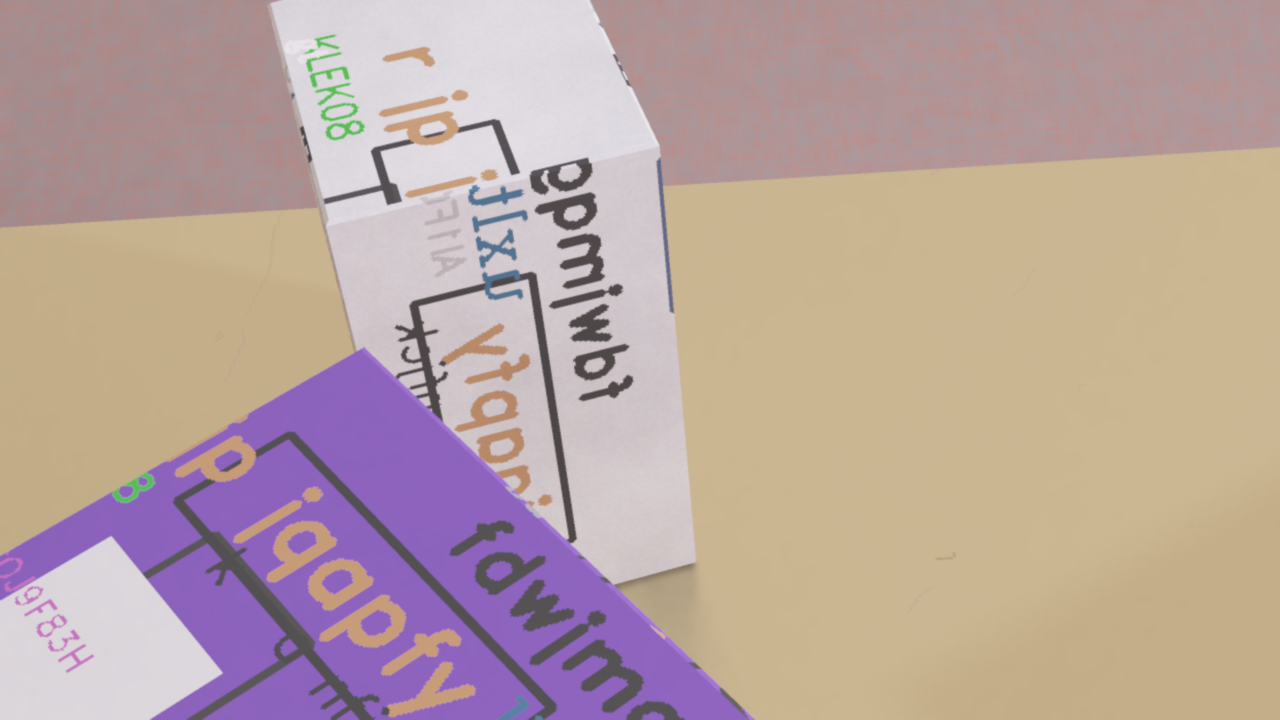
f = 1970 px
<question>What distance separates the spot at (848, 438) from the camera in inches?</question>
<answer>About 18.9 inches from the camera.</answer>
<question>What's the z-distance of the spot at (663, 261) from the camera in inches?</question>
<answer>Around 15.3 inches.</answer>
<question>What's the camera's distance to the spot at (987, 639) in inches?</question>
<answer>Estimated at 17.1 inches.</answer>
